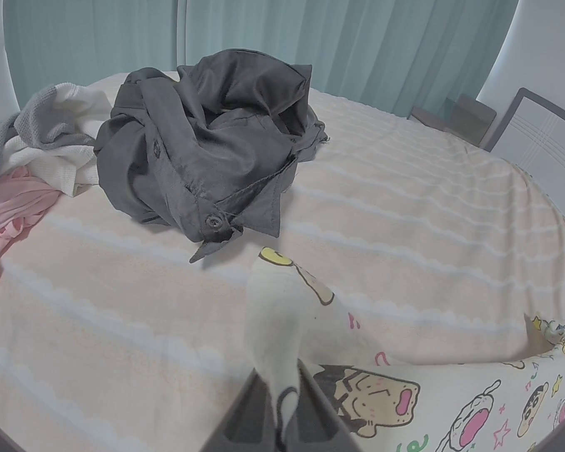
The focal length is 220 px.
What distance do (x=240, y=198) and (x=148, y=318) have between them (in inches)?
4.75

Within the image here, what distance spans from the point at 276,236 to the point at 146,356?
0.431 feet

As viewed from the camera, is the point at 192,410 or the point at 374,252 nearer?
the point at 192,410

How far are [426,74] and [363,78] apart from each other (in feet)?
1.30

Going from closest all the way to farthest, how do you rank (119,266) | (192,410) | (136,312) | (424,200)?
1. (192,410)
2. (136,312)
3. (119,266)
4. (424,200)

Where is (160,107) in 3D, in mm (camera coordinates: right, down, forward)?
(-98, -98, 152)

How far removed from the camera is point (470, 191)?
44.1 cm

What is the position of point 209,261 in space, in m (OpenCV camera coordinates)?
(-0.066, 0.031, 0.189)

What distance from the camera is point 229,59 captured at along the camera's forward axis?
0.21m

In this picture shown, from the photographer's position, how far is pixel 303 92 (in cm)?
24.0

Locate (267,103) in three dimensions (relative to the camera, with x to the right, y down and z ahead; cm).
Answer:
(-1.8, -14.9, 24.6)

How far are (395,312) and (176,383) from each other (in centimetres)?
19.5

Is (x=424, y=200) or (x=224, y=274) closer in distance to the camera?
(x=224, y=274)

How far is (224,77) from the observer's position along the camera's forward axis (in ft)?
0.71

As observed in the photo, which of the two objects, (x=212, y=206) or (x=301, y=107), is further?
(x=301, y=107)

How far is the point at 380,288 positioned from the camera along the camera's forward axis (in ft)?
0.65

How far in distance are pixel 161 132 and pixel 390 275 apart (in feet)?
0.83

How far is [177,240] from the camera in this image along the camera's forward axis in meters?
0.20

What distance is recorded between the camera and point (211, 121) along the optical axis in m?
0.24

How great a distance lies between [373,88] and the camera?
1054 millimetres

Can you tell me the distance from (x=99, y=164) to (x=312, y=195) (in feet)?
0.81

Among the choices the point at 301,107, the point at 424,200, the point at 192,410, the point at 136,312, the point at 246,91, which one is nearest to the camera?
the point at 192,410

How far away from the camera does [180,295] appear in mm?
161
